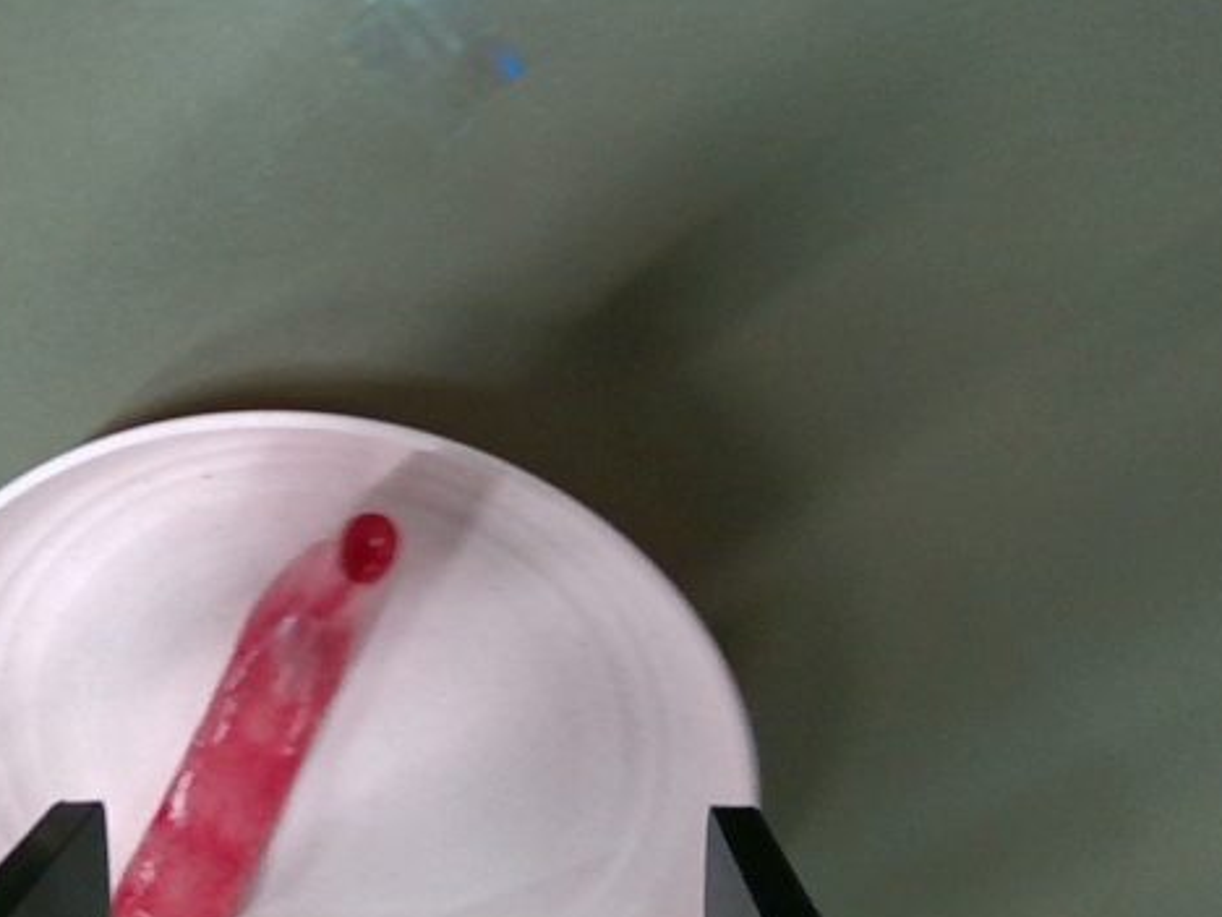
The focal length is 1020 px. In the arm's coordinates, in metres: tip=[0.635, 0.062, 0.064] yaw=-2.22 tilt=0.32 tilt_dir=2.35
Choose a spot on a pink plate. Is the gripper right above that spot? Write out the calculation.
Pink plate: at (547, 670)
Spot straight below the gripper: (440, 615)
Gap right in the image ≈ 0.023 m
Gap up in the image ≈ -0.014 m
Image right, in the arm's axes = (cos(yaw), sin(yaw)) = (cos(-2.22), sin(-2.22)) = (-0.605, -0.797)
Image up, in the arm's axes = (-sin(yaw), cos(yaw)) = (0.797, -0.605)
Move = gap right × image right + gap up × image up = 0.023 × (-0.605, -0.797) + (-0.014) × (0.797, -0.605) = (-0.025, -0.010) m
Goal = tip + move = (0.635, 0.062) + (-0.025, -0.010) = (0.610, 0.052) m
Length of the move = √((-0.025)² + (-0.010)²) = 0.027 m
Lined up (within 0.02 m)? 0.027 ≥ 0.02, so no
